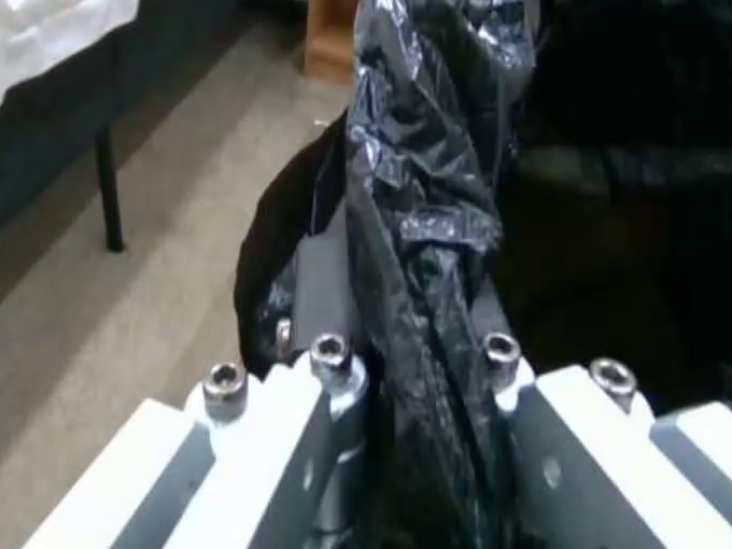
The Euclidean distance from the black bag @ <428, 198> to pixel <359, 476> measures 4.3 centimetres.
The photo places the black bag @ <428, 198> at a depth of 10.9 centimetres.
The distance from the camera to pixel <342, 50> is 137.5 centimetres.
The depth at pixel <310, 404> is 8.6 centimetres.
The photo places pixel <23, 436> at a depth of 63.5 centimetres.
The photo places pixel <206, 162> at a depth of 107.1 centimetres.
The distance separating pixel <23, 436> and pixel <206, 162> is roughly 55.3 centimetres.
